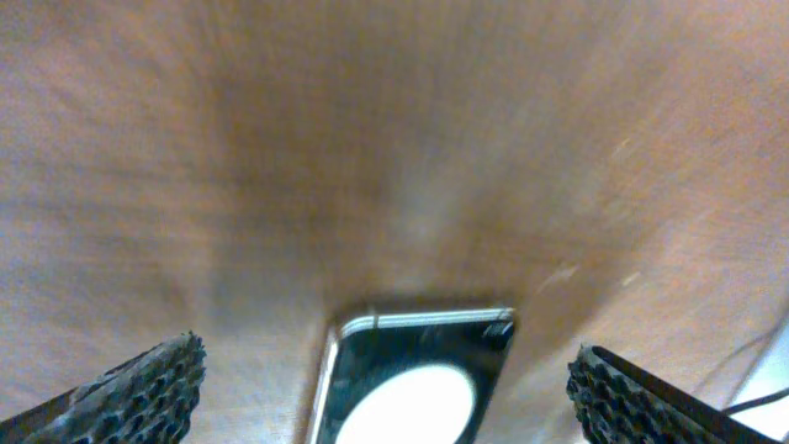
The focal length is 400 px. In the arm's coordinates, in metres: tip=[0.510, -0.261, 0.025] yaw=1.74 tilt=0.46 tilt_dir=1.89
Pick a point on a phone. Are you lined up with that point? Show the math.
Phone: pixel (392, 345)
Going straight down, the gripper lands at: (348, 301)
Offset right in the picture ≈ 0.012 m
Offset up in the picture ≈ -0.014 m
Picture right, in the arm's axes = (cos(yaw), sin(yaw)) = (cos(1.74), sin(1.74)) = (-0.168, 0.986)
Picture up, in the arm's axes = (-sin(yaw), cos(yaw)) = (-0.986, -0.168)
Move = offset right × picture right + offset up × picture up = 0.012 × (-0.168, 0.986) + (-0.014) × (-0.986, -0.168) = (0.012, 0.014) m
Target = tip + move = (0.510, -0.261) + (0.012, 0.014) = (0.522, -0.247) m
Distance to move = √(0.012² + 0.014²) = 0.018 m
Lined up (within 0.02 m)? 0.018 < 0.02, so yes
